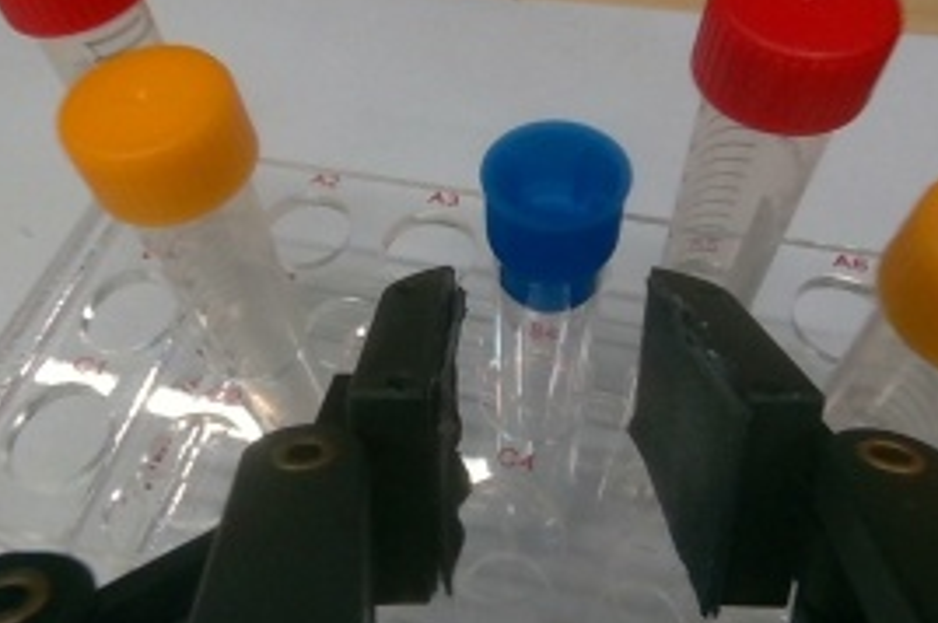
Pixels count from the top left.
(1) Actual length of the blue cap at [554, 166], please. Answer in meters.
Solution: Around 0.022 m
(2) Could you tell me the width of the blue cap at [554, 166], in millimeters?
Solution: Around 14 mm
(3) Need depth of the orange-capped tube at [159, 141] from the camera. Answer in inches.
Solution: Around 3.3 in
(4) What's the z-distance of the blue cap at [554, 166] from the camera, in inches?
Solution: Around 3.3 in
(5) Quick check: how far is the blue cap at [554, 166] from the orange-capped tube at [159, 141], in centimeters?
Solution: Around 4.3 cm
